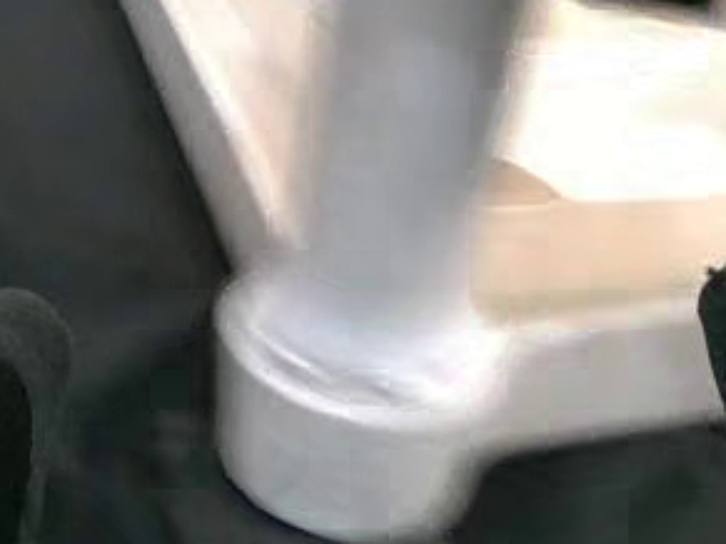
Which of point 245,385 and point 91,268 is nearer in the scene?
point 245,385

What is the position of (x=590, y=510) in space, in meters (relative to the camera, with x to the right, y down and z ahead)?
(0.046, 0.048, 0.210)

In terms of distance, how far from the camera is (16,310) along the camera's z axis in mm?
91

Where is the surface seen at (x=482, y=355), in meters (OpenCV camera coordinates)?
(0.022, 0.015, 0.191)

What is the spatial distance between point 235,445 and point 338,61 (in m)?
0.08

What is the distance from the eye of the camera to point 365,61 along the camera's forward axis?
16.2 cm

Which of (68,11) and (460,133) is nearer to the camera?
(460,133)

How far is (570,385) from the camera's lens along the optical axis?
21.7cm

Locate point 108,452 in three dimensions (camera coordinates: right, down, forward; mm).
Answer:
(-52, 36, 204)

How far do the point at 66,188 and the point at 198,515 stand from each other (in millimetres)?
130

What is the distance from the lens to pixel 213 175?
282 mm

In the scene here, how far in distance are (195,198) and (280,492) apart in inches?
4.84

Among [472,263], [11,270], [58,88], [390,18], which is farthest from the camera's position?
[58,88]

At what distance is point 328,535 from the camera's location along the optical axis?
0.20 metres

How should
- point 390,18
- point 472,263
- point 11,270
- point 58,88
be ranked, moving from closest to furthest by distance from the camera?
1. point 390,18
2. point 472,263
3. point 11,270
4. point 58,88

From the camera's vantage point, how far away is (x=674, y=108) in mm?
379

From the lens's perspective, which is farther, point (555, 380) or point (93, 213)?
point (93, 213)

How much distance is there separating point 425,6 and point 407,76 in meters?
0.01

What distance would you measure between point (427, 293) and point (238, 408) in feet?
0.15

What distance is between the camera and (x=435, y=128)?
165 millimetres

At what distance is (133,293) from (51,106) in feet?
0.36

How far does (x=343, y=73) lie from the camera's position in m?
0.17

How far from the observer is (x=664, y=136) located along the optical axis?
364 mm
